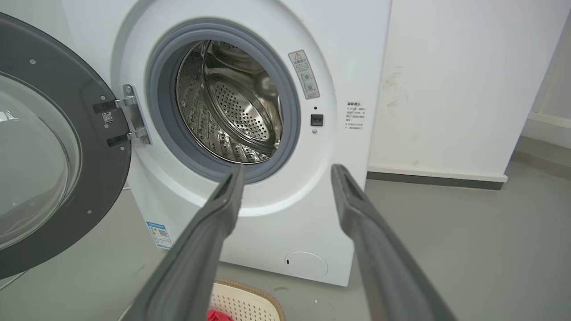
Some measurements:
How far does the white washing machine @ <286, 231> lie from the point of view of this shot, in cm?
The depth is 53.7 centimeters.
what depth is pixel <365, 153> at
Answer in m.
It's about 0.393 meters away.
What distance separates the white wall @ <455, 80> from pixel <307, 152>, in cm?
I get 75.3 centimeters.
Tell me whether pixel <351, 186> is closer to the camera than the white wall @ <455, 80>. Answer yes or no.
yes
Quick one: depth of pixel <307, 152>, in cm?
That's 44.4 centimeters.
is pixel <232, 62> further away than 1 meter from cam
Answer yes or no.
no
